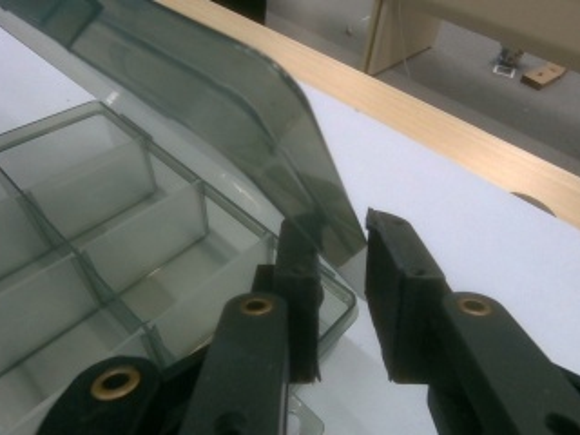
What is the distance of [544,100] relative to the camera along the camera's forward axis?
1.753 metres

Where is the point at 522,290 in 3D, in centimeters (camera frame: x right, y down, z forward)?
(13.2, 4.1, 21.6)

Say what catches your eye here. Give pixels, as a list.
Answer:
- lid (222, 100)

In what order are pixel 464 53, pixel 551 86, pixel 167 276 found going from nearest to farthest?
pixel 167 276, pixel 551 86, pixel 464 53

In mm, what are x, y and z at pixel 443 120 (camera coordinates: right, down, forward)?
(146, -92, 367)

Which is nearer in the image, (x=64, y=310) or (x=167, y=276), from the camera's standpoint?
(x=64, y=310)

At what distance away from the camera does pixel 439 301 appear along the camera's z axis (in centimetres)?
7.0

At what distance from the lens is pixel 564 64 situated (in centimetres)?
125.2

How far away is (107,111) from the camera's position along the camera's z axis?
0.237m

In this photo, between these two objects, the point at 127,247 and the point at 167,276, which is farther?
the point at 167,276

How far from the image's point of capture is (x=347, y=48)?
200.0cm

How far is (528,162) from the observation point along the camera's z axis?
1.095 ft

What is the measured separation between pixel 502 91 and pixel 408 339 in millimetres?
2043

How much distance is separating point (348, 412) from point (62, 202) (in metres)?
0.169

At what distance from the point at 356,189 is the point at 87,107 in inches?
6.74

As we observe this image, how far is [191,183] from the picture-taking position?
19.0 centimetres

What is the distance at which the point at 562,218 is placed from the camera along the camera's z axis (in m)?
0.287

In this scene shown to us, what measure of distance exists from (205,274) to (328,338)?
0.285 ft
